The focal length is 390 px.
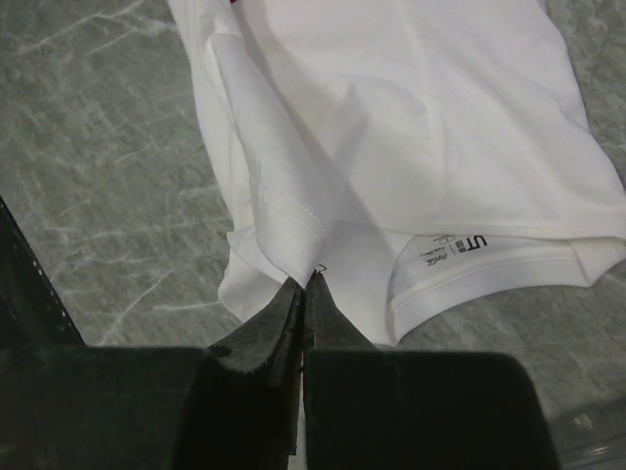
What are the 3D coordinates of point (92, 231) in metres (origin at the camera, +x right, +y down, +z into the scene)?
(-0.233, -0.001, 0.390)

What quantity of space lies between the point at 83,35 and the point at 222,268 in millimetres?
259

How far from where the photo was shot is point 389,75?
0.957 feet

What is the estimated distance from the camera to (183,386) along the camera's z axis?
3.2 centimetres

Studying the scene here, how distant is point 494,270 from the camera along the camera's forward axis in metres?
0.291

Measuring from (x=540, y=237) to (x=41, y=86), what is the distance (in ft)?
1.573

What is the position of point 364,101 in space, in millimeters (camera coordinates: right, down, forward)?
(34, -102, 298)

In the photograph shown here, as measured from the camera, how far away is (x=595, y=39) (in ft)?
0.837

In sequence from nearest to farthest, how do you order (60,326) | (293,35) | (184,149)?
1. (293,35)
2. (184,149)
3. (60,326)

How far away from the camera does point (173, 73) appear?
0.342 m

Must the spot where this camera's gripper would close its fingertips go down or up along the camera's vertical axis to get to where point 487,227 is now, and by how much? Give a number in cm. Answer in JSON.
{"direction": "up", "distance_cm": 2.2}

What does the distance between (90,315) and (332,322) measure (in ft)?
1.328

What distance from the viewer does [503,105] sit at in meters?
0.275

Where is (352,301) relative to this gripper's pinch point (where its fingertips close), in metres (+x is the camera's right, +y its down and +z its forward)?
(0.030, 0.035, 0.151)

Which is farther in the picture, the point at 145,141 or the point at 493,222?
the point at 145,141

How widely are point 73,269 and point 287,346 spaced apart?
0.413m

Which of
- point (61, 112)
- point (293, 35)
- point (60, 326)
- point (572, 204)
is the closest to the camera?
point (572, 204)

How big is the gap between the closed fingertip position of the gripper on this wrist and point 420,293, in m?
0.183

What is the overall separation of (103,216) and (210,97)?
0.178m

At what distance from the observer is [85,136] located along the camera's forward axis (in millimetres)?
378

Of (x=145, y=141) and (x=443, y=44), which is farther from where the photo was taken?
(x=145, y=141)

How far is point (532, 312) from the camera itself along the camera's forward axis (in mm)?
288

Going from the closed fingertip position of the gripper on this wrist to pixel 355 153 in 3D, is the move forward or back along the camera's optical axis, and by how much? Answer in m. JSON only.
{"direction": "forward", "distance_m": 0.153}

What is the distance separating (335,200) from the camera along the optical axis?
304mm

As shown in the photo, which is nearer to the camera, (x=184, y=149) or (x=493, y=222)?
(x=493, y=222)

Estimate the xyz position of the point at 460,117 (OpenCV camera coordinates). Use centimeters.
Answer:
(10.3, -8.5, 28.4)

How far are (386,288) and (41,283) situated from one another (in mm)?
376
